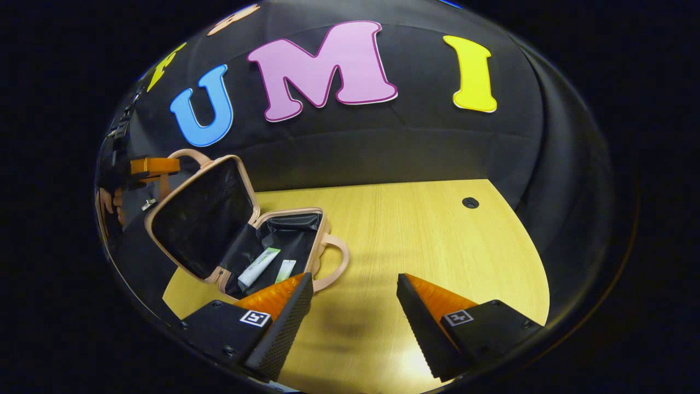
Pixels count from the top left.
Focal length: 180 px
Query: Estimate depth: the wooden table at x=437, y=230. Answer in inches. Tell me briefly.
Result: Measured from the camera, the wooden table at x=437, y=230 is 16.0 in away.
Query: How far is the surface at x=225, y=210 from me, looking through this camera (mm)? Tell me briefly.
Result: From the viewpoint of this photo, the surface at x=225, y=210 is 374 mm away.
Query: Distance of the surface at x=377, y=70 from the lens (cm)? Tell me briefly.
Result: The surface at x=377, y=70 lies at roughly 30.0 cm from the camera.
